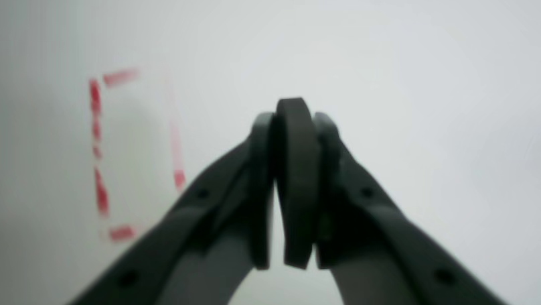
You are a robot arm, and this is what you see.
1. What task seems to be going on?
Unclear, perhaps moving toward a marked area
2. Is the surface at (x=121, y=249) at less than 18 centimetres from the camera?
No.
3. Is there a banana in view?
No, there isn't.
4. Report the point-to-point distance between the surface at (x=152, y=65) and the dashed red tape square at (x=100, y=147). Round it. Write numbers in words.
Ten centimetres.
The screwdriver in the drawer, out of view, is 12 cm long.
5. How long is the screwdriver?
The screwdriver is 12 cm long.
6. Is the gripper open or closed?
The gripper looks closed.
